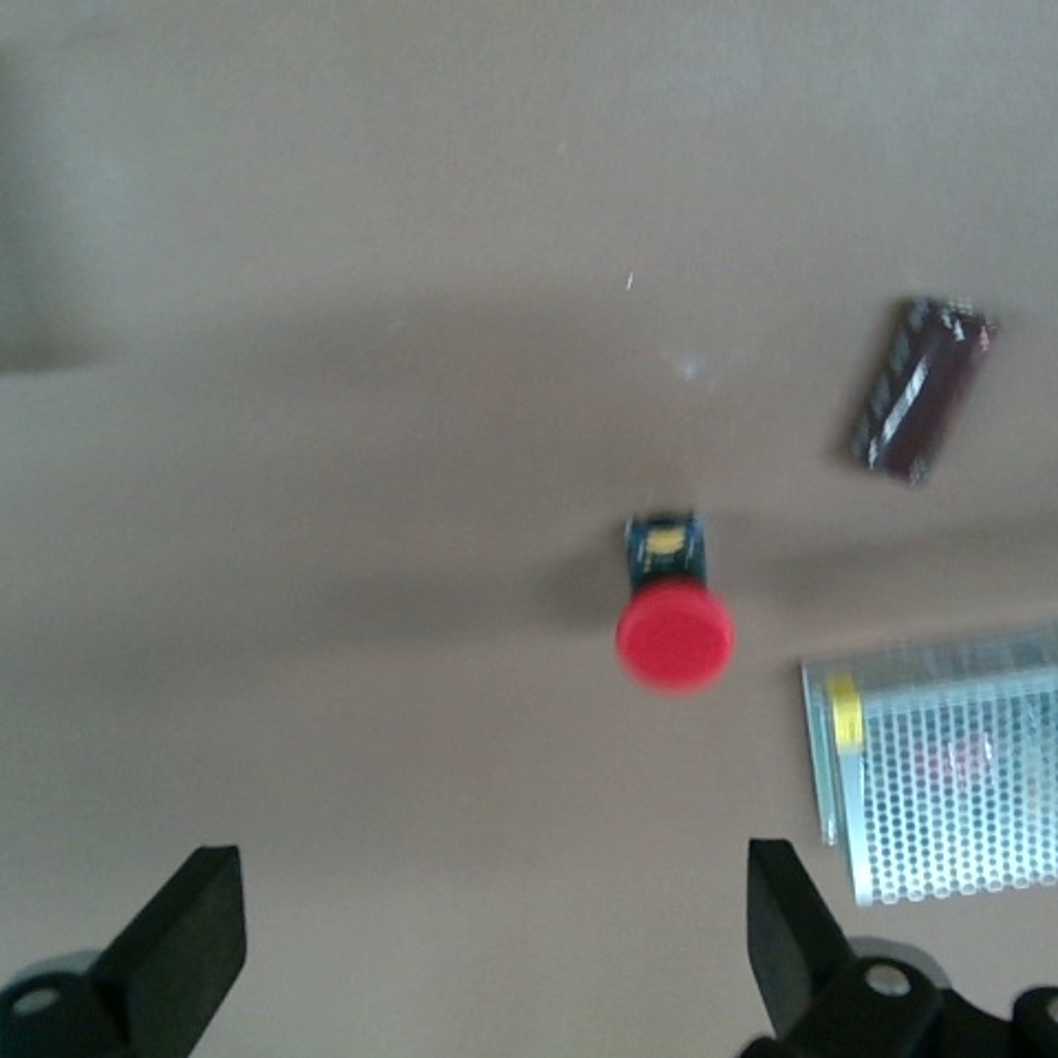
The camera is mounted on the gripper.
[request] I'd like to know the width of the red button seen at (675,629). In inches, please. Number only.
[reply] 1.5
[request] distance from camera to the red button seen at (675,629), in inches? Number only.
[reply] 11.3
